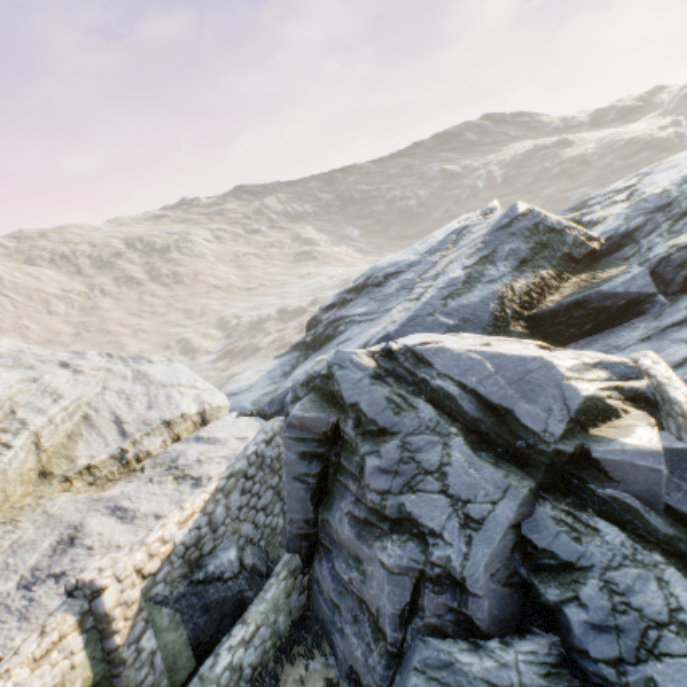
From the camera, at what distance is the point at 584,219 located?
1927cm

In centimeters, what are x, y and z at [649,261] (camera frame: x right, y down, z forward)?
(850, -234, 1431)

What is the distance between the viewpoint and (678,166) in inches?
722

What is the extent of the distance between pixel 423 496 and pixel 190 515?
4.32m

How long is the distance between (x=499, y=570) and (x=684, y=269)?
10.1 metres

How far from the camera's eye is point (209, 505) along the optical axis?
10.2 m

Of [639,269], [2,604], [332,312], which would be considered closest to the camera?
[2,604]

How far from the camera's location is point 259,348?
7482cm

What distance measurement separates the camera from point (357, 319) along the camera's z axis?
17.2 m

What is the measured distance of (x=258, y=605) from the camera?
996 centimetres

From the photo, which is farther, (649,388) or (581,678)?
(649,388)

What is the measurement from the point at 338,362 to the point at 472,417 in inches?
112

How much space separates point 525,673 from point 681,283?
10658 millimetres

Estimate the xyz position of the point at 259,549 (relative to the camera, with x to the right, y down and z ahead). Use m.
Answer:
(-1.77, 4.25, 11.39)

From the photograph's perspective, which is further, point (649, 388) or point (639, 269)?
point (639, 269)

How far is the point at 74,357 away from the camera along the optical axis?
19.0m

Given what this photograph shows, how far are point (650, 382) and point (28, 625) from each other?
11.4m

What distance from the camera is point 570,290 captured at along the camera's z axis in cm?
1432

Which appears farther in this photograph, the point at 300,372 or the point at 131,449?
the point at 300,372

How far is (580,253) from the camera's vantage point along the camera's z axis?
15.9 metres

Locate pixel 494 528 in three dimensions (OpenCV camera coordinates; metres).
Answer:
(2.14, 2.57, 7.71)

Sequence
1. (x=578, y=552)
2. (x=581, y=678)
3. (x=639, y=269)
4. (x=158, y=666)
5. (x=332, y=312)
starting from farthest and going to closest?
(x=332, y=312), (x=639, y=269), (x=158, y=666), (x=578, y=552), (x=581, y=678)

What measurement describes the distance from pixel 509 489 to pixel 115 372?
14.7 meters
